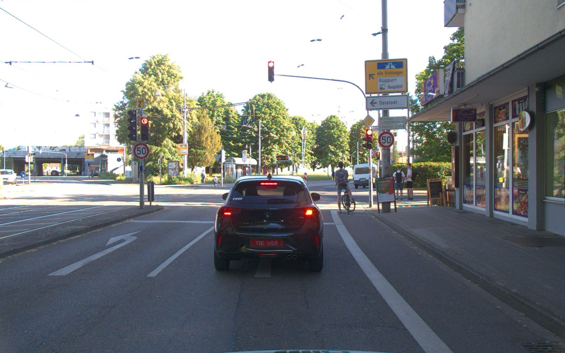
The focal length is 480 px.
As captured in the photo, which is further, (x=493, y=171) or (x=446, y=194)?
(x=446, y=194)

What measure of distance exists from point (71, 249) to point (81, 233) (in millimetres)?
2110

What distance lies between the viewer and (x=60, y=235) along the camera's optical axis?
10261 millimetres

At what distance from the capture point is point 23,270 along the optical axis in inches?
286

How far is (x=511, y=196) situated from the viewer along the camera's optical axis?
40.7ft

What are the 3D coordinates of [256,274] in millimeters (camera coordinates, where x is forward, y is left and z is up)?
(6831, 445, -1376)

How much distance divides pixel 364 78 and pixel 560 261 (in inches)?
446

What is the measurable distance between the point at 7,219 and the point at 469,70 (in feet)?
50.9

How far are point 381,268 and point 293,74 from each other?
14.5 m

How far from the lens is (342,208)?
17.9 metres

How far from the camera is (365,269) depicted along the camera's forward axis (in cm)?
752

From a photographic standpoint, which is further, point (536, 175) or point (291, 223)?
point (536, 175)

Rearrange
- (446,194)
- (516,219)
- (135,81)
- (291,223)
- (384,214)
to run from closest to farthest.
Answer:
(291,223)
(516,219)
(384,214)
(446,194)
(135,81)

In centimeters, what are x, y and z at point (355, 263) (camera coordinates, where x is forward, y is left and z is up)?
(801, -116, -144)

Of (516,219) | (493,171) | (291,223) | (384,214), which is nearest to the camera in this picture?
(291,223)

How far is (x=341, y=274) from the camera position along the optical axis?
23.5ft

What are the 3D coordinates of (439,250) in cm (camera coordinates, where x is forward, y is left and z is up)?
(870, -279, -135)

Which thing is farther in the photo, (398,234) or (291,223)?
(398,234)

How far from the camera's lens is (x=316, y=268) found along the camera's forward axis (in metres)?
7.31

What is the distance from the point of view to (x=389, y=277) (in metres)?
7.06

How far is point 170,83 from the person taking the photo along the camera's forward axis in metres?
58.4

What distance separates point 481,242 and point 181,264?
5.68 m

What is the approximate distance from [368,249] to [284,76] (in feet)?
42.3
